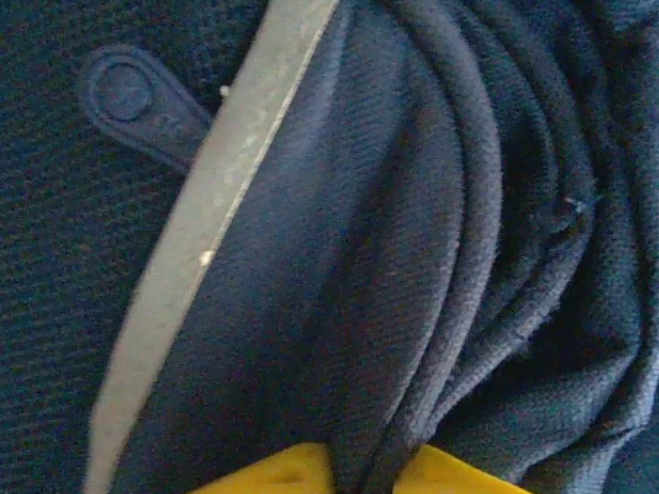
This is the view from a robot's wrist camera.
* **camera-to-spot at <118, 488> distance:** 8.6 cm
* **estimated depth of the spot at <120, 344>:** 8.4 cm
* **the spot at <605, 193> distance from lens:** 8.8 cm
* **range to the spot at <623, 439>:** 8.8 cm
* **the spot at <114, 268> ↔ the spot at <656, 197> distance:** 8.0 cm
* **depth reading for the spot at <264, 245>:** 8.5 cm
